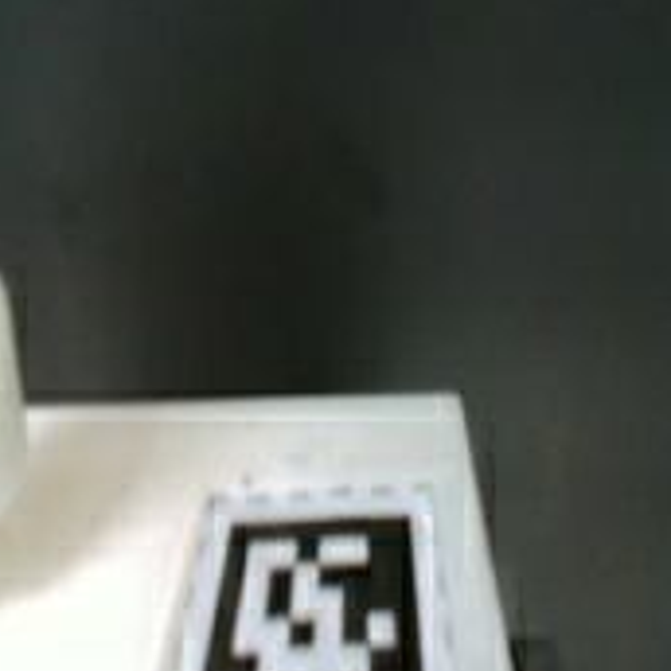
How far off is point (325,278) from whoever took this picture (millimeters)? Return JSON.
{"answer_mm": 141}
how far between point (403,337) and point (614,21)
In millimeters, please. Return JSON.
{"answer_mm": 59}
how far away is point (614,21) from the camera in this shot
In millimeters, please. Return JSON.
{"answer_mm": 126}
